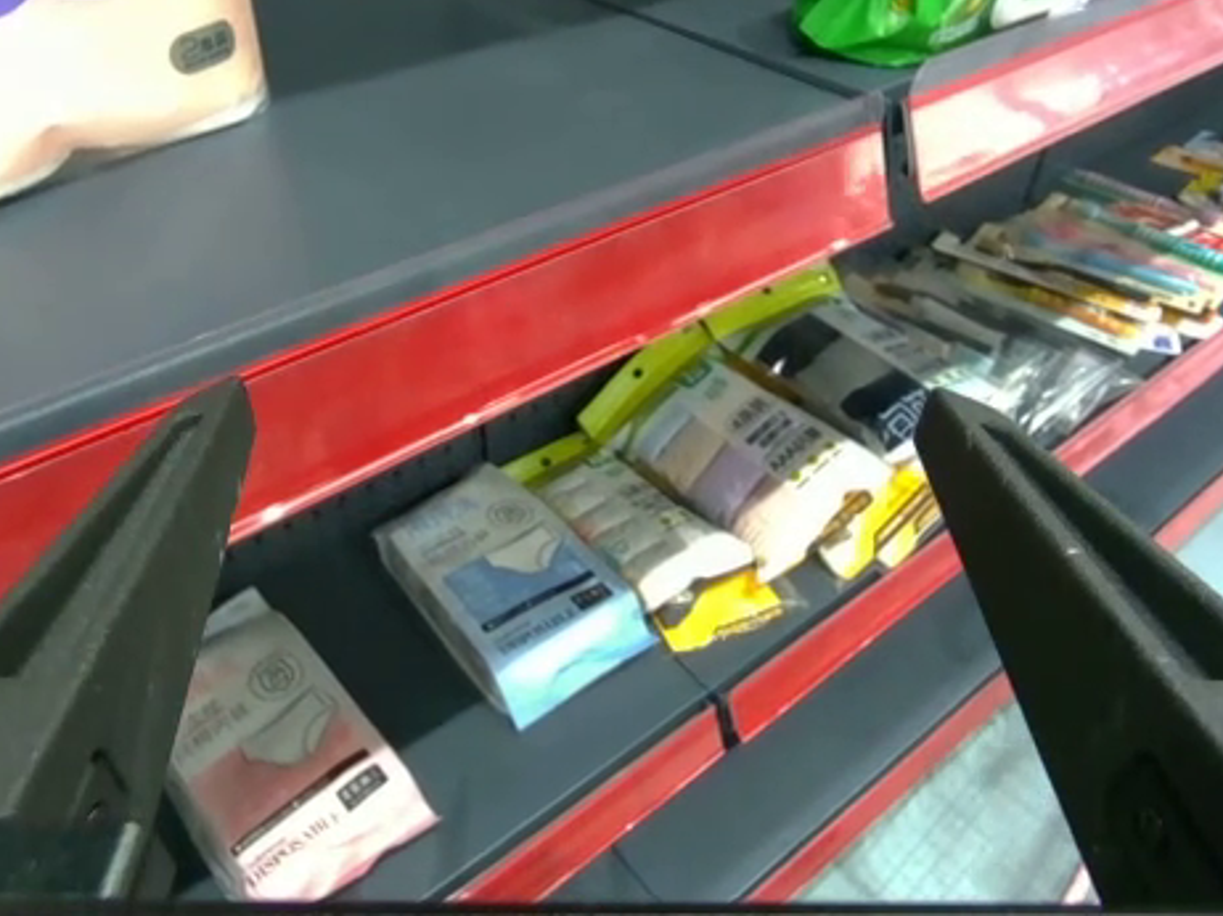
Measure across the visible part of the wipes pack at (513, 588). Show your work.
Actual span ≈ 12.9 cm
Opposite edges: (442, 641), (578, 540)
Span in pixels = √((578 − 442)² + (641 − 540)²) = 169 px
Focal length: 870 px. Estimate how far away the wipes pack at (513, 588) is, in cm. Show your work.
Depth = focal length × actual span / span in pixels = 870 × 12.9 / 169 = 66.4 cm
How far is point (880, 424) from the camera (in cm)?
69.1
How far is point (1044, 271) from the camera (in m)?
0.95
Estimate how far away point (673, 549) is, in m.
0.67
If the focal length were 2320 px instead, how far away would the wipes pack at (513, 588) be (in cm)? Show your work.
Depth = focal length × actual span / span in pixels = 2320 × 12.9 / 169 = 177.1 cm
